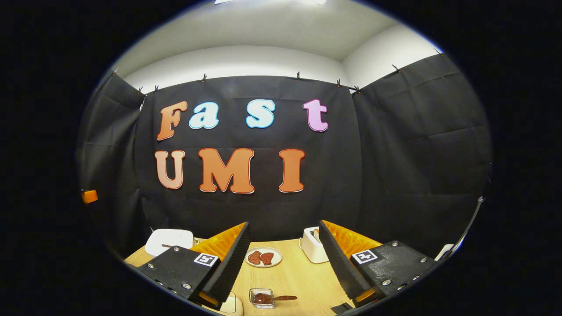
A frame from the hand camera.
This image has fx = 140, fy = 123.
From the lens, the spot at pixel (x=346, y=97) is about 1021 mm away.
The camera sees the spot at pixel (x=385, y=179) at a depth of 748 mm.
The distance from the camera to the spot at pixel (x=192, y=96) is 810 mm.
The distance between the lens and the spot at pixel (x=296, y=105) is 929 mm.
